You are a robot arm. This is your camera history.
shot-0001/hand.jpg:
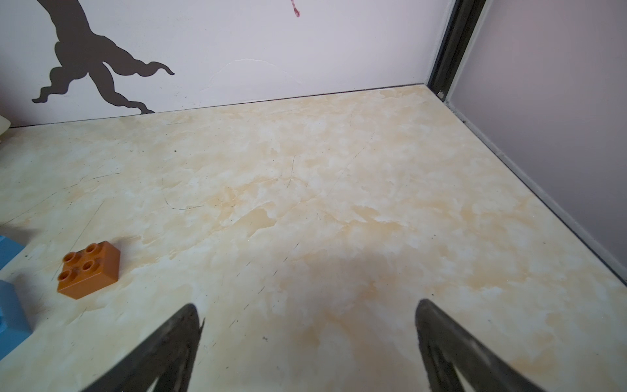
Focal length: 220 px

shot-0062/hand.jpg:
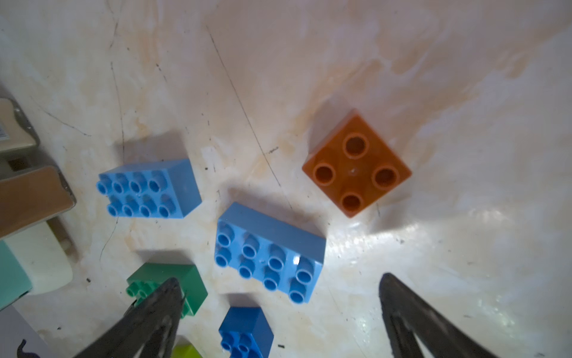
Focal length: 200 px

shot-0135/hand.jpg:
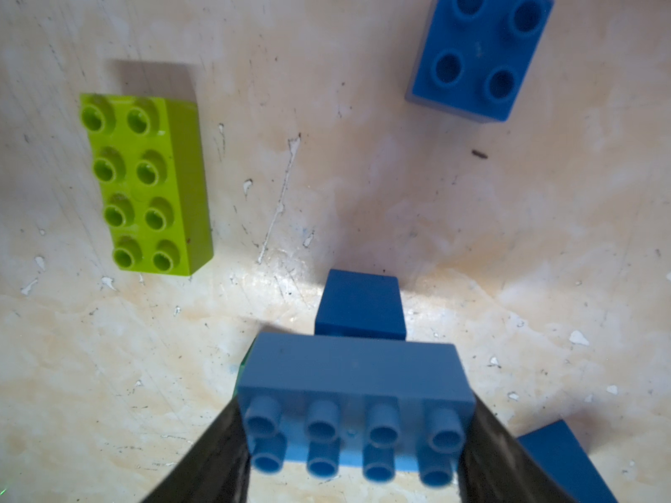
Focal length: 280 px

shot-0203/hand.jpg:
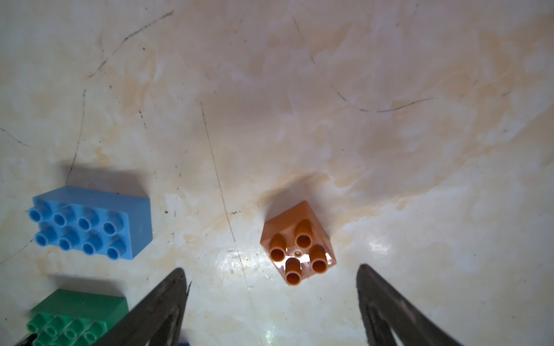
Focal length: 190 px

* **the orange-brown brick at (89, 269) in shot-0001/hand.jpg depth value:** 17.9 centimeters.
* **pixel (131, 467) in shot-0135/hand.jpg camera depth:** 20.4 centimeters.
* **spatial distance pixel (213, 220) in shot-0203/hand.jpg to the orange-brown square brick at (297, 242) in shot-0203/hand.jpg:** 6.1 centimeters.
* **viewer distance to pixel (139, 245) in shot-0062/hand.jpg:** 18.6 centimeters.
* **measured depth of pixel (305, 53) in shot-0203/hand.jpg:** 10.2 centimeters.
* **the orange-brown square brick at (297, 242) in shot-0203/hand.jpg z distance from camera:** 10.3 centimeters.
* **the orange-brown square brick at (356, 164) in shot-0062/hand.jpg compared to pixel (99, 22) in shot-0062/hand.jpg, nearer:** The orange-brown square brick at (356, 164) in shot-0062/hand.jpg.
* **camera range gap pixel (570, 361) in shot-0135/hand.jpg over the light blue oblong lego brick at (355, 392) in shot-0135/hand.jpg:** 5.7 centimeters.
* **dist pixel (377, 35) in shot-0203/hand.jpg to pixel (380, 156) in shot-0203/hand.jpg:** 5.8 centimeters.
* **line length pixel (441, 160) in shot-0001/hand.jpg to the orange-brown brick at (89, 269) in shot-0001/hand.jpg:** 36.8 centimeters.
